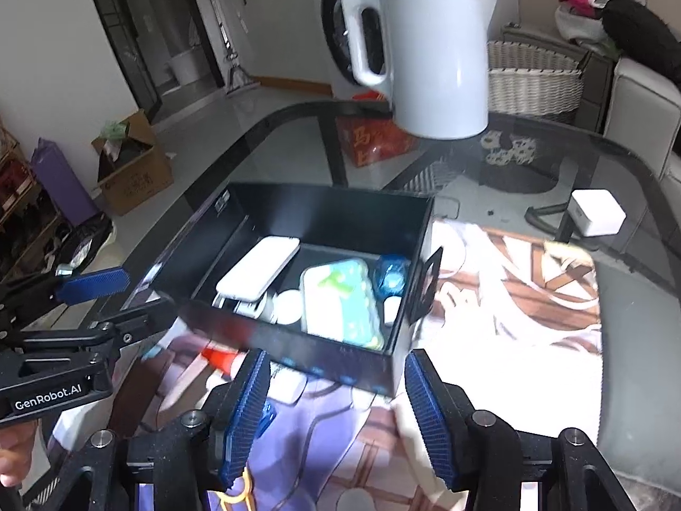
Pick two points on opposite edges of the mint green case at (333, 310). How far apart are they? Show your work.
Actual size ≈ 5.4 cm
Edges: (301, 317), (376, 302)
Apparent size = √((376 - 301)² + (317 - 302)²) = 76 px
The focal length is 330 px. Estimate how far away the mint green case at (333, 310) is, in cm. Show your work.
Distance = focal length × actual size / apparent size = 330 × 5.4 / 76 = 23.4 cm
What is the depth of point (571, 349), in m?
0.19
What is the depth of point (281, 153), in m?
0.45
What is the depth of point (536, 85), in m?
0.61
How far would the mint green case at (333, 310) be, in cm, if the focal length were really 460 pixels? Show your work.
Distance = focal length × actual size / apparent size = 460 × 5.4 / 76 = 32.7 cm
